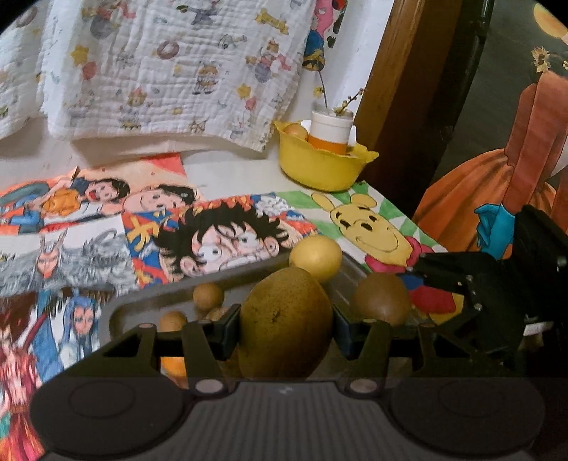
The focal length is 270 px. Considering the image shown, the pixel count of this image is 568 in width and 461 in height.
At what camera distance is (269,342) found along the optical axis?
0.117m

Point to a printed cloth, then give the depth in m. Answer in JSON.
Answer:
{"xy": [159, 71], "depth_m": 0.306}

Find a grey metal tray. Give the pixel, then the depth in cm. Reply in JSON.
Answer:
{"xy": [117, 312], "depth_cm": 19.6}

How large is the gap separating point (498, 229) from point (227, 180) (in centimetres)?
66.8

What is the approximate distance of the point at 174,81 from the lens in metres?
0.334

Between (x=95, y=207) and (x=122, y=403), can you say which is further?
(x=95, y=207)

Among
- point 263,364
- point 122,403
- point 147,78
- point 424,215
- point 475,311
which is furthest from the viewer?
point 424,215

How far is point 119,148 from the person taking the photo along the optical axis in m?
0.352

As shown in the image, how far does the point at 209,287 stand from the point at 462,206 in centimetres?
67.9

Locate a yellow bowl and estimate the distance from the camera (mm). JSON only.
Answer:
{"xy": [319, 166], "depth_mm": 453}

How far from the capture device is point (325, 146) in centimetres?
46.8

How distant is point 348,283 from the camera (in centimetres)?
31.9

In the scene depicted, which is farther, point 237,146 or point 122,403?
point 237,146

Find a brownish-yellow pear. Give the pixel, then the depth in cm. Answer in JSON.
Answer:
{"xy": [286, 324], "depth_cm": 11.9}

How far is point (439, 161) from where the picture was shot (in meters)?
0.621

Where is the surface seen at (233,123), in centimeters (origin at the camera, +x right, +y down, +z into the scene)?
(-10.0, -22.7, 44.5)

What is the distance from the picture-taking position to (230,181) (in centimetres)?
46.1

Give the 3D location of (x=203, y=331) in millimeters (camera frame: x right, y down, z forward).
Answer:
(-33, 34, 98)

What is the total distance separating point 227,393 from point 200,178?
0.440 metres

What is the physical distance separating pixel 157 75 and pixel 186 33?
0.269ft

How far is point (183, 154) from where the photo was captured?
45.8cm
